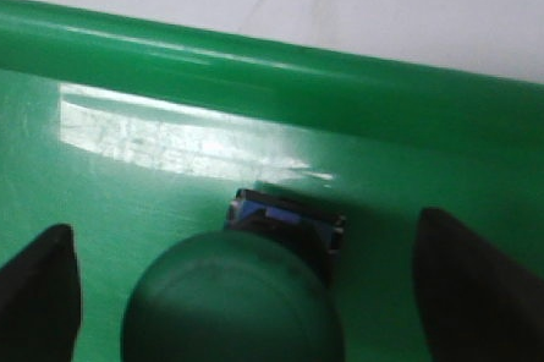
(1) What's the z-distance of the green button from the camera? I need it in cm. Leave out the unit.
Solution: 10.0
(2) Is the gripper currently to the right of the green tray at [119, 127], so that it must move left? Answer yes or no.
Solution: Yes
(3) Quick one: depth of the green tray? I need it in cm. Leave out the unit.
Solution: 19.0
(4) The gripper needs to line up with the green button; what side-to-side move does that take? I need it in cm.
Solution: 0.4 to the left
